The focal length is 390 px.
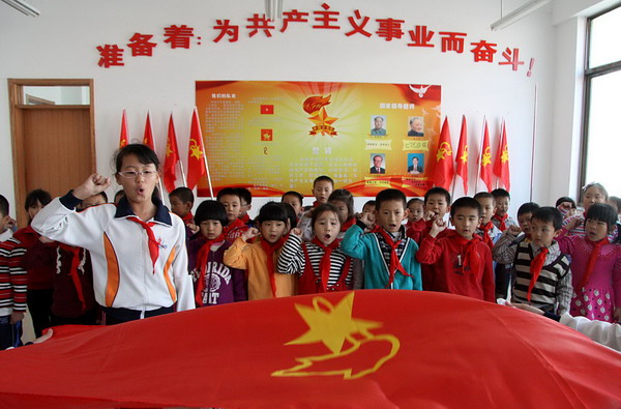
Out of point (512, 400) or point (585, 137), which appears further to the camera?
point (585, 137)

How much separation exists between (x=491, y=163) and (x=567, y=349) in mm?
4185

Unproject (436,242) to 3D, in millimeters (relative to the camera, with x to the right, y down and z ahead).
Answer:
(720, 219, 2236)

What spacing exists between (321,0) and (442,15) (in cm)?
144

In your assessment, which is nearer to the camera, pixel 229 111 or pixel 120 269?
pixel 120 269

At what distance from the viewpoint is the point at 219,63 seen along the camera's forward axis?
4422 mm

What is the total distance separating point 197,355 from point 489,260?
1.81m

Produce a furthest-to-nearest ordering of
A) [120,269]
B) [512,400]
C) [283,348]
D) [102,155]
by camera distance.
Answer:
[102,155], [120,269], [283,348], [512,400]

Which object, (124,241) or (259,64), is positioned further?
(259,64)

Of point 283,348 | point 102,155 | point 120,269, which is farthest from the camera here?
point 102,155

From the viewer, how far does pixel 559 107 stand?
15.8ft

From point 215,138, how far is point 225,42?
3.51ft

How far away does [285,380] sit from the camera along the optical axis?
3.15 ft

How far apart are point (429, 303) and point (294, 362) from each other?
19.3 inches

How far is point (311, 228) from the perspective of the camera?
2584 millimetres

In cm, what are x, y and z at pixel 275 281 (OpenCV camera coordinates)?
(-19, 42, 215)

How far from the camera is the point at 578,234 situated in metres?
2.64

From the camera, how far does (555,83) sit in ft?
15.9

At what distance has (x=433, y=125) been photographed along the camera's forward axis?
475 centimetres

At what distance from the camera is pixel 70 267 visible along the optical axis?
6.99ft

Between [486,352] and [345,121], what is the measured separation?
3866 millimetres

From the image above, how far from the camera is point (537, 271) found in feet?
7.00

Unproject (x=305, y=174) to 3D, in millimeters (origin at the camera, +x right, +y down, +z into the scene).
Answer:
(-56, -358, 4660)
